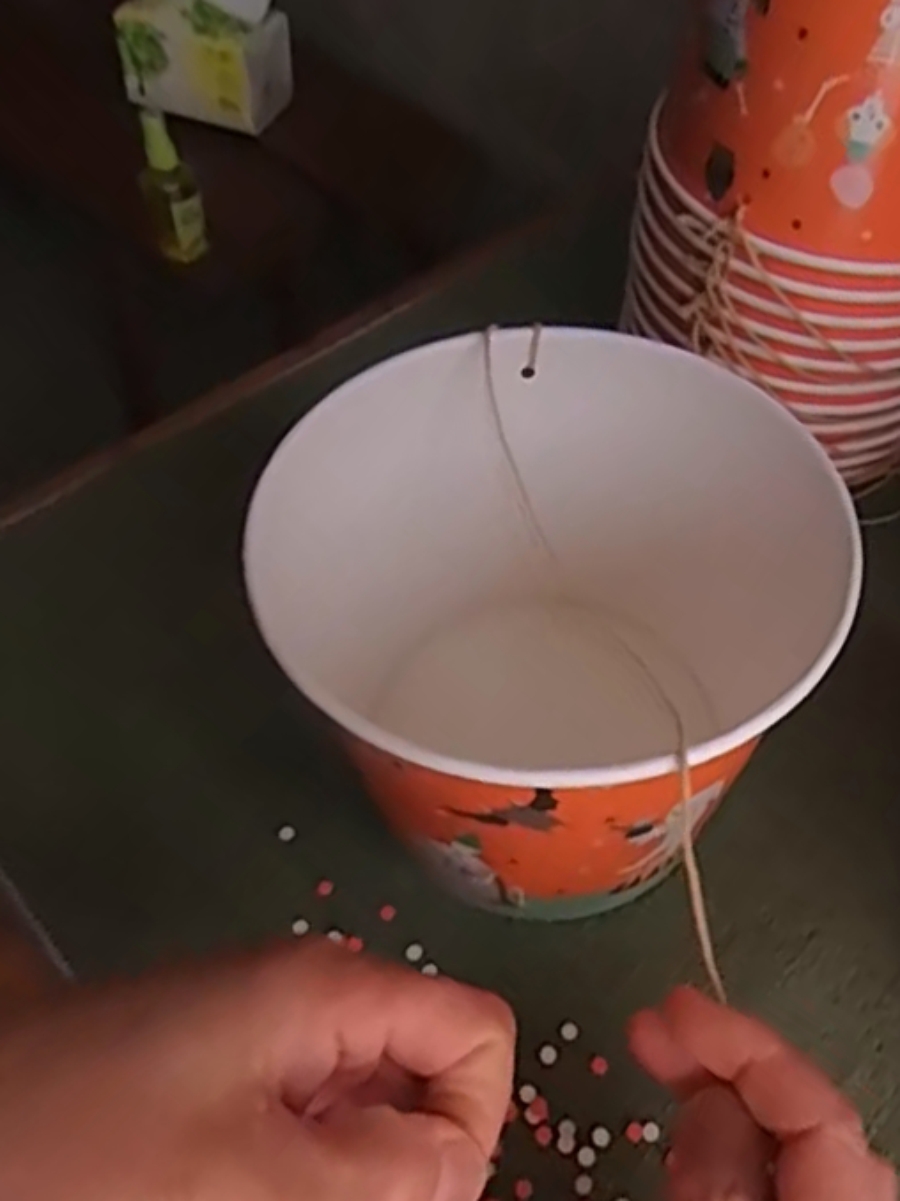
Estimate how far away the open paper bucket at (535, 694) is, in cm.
34.4
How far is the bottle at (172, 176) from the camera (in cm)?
85.6
